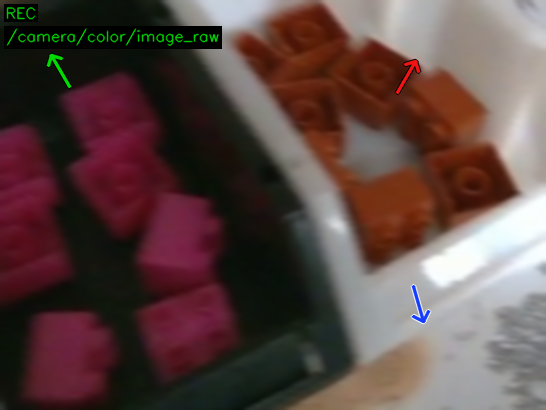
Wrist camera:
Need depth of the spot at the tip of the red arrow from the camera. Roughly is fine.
Depth: 0.37 m.
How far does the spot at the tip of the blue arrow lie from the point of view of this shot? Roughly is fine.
The camera is 0.29 m from the spot at the tip of the blue arrow.
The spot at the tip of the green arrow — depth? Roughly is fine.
The depth is 0.34 m.
